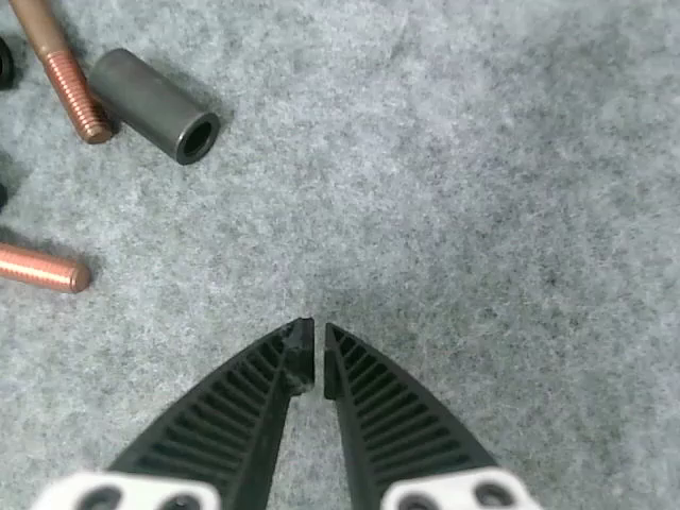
Q: Which of the two, the surface at (203,401) or the surface at (81,103), is further from the camera?
A: the surface at (81,103)
Q: Estimate depth: the surface at (473,230). Answer in inches. Round it. Spell it out.
A: six inches
Q: depth of the surface at (342,108)
Answer in inches. Round it. Spell it out.
A: six inches
